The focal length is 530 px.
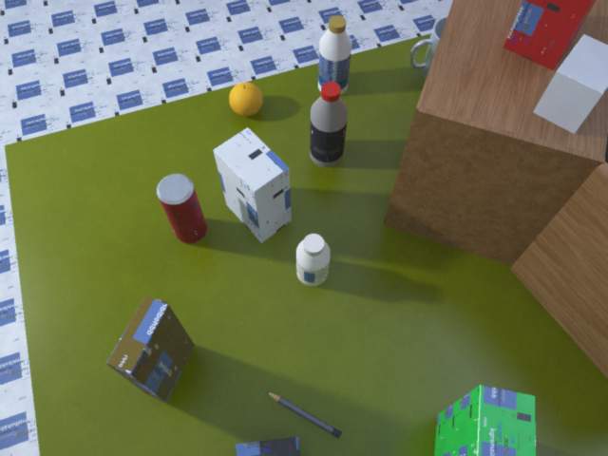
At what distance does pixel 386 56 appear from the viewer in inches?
42.20

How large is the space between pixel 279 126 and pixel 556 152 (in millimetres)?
514

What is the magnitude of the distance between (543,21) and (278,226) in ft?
1.555

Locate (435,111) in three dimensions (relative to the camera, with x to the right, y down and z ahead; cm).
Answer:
(15.7, -13.9, 63.3)

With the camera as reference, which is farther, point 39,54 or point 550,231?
point 39,54

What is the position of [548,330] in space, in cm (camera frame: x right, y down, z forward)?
(37.2, 15.5, 80.4)

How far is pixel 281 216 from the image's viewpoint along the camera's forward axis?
33.48 inches

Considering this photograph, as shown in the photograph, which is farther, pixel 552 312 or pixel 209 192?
pixel 209 192

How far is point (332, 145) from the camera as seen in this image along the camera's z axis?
0.889 m

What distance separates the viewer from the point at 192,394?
0.758 m

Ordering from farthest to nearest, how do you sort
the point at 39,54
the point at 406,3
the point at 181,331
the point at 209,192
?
1. the point at 406,3
2. the point at 39,54
3. the point at 209,192
4. the point at 181,331

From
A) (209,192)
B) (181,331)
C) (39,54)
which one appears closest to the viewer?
(181,331)

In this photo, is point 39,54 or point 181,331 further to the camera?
point 39,54

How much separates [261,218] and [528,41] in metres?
0.433

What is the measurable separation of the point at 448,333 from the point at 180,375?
0.405 metres

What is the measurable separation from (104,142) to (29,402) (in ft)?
3.386

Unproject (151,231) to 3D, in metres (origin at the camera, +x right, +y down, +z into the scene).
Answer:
(-0.254, 0.006, 0.882)

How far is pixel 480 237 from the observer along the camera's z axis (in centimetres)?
81.8

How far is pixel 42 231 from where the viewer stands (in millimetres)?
881

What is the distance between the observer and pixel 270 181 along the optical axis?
0.743m

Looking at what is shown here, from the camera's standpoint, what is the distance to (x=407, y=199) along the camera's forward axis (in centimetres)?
80.1

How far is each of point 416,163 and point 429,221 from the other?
0.142 m

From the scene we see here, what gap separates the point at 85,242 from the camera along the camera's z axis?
872 mm
